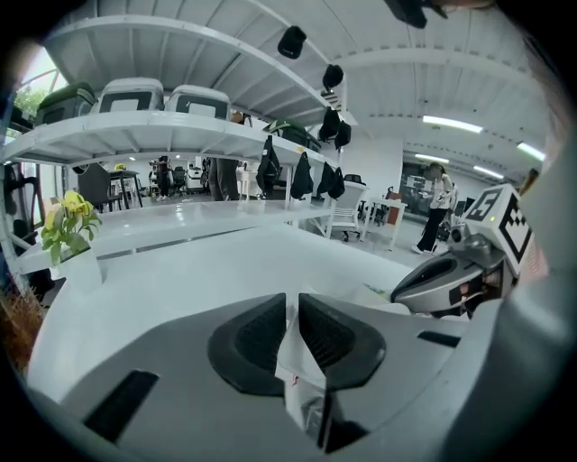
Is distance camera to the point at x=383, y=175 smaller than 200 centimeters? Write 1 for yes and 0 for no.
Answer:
0
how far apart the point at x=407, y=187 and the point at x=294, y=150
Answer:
560.1 centimeters
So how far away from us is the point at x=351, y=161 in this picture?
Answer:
401.8 centimeters
